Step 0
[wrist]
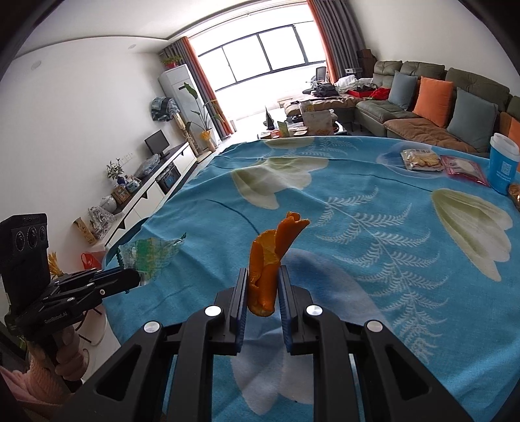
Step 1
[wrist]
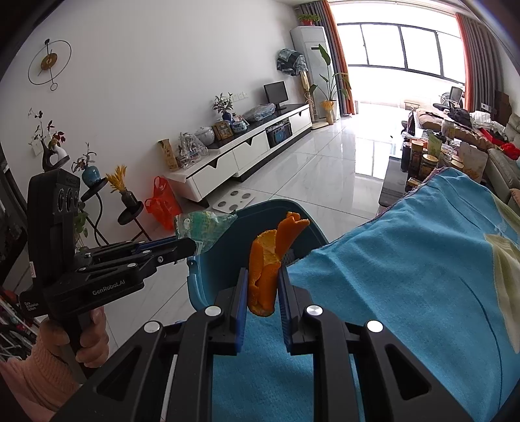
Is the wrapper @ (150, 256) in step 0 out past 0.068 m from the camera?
Yes.
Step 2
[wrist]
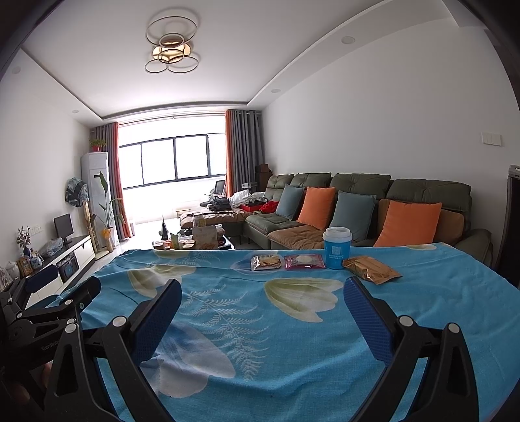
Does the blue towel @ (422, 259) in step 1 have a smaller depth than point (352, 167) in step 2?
Yes.
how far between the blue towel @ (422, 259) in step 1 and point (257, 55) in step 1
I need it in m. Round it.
2.50
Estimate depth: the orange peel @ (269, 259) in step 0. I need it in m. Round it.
0.13
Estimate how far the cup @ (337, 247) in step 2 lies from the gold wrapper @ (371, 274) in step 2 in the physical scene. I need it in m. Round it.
0.08
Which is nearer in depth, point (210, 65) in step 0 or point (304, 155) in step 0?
point (304, 155) in step 0
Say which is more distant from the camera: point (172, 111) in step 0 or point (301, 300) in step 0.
point (172, 111) in step 0
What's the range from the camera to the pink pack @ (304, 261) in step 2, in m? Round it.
0.37
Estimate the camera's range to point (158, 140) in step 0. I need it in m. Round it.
2.19
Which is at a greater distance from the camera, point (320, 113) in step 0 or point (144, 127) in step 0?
point (144, 127) in step 0
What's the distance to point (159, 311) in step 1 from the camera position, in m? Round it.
0.91
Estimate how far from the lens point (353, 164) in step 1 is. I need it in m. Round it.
1.55
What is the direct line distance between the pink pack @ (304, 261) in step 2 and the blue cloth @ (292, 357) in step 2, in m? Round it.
0.22
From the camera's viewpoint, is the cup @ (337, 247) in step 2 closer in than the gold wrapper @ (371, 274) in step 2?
No.
